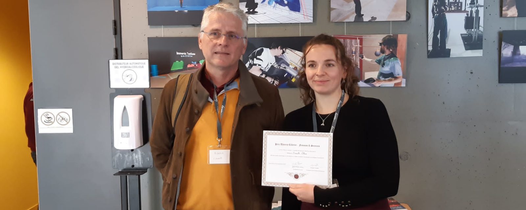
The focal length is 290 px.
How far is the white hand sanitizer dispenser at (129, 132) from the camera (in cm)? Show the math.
Edge pixels: (128, 95), (128, 149)
Physical span ≈ 39.6 cm
Apparent span = 149 - 95 = 54 px
Distance from the camera = focal length * physical span / apparent span = 290 * 39.6 / 54 = 212.7 cm
